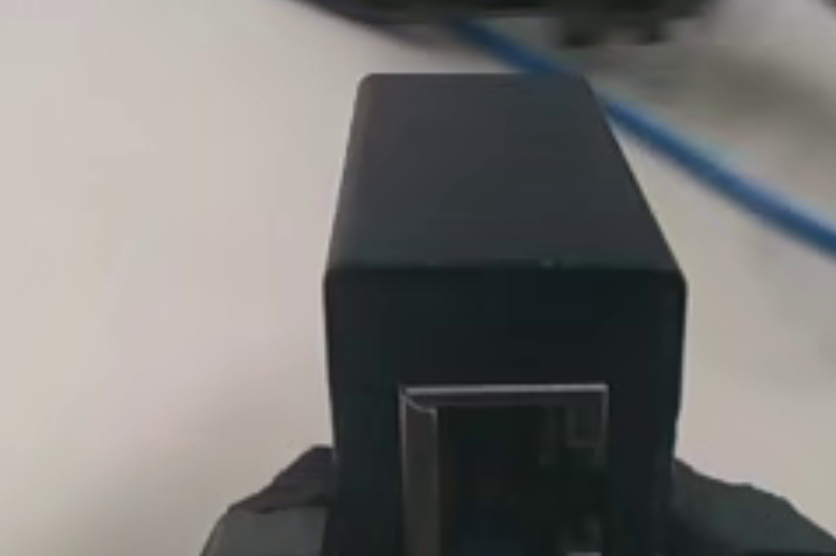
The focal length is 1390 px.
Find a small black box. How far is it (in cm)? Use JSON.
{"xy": [501, 484], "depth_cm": 7.5}
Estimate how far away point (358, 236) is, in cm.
7.9
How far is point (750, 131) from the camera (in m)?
0.35
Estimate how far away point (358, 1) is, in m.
0.31
